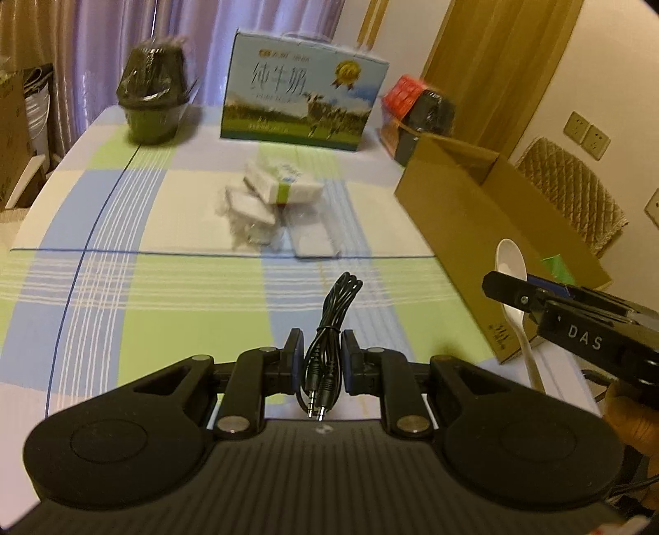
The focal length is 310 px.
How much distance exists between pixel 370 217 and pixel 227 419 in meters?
0.423

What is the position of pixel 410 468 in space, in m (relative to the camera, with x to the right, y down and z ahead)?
(0.016, 0.039, 0.047)

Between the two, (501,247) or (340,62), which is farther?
(340,62)

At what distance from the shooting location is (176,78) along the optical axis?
0.375 metres

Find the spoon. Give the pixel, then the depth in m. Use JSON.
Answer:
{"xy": [513, 264], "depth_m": 0.200}

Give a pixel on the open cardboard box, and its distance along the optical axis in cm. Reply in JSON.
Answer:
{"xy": [453, 214], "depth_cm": 39.4}

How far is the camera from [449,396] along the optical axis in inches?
2.90

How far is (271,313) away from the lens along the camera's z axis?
303 mm

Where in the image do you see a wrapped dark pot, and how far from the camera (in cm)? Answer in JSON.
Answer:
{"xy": [150, 99], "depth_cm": 36.4}

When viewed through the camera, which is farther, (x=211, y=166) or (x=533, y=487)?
(x=211, y=166)

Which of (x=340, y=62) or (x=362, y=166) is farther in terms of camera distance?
(x=362, y=166)

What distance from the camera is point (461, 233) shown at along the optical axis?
1.255 ft

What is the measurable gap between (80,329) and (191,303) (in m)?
0.120

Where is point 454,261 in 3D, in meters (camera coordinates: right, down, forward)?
(0.179, -0.002, 0.400)

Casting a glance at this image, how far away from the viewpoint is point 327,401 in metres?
0.132

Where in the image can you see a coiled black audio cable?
[330,329]

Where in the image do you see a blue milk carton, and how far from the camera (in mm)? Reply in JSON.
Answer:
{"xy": [301, 103], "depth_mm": 492}

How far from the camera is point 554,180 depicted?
28.83 inches

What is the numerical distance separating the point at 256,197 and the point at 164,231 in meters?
0.121

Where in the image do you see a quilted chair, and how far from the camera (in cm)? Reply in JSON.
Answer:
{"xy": [577, 194], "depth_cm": 66.0}

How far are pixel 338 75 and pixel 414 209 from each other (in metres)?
0.267

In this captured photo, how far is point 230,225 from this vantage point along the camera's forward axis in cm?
37.0

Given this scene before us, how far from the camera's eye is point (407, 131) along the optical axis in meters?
0.558
